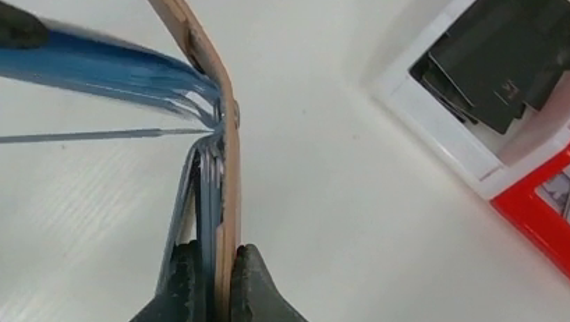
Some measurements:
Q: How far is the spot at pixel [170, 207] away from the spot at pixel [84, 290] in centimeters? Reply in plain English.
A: Around 8.7 centimeters.
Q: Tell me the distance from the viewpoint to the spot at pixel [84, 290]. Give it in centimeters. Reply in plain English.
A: Estimated at 42.1 centimeters.
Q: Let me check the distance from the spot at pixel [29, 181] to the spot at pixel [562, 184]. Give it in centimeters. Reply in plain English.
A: roughly 40.3 centimeters
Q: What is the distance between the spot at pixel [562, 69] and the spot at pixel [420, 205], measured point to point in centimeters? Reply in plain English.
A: Best guess: 15.5 centimeters.
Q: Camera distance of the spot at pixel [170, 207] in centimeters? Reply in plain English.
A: About 44.2 centimeters.
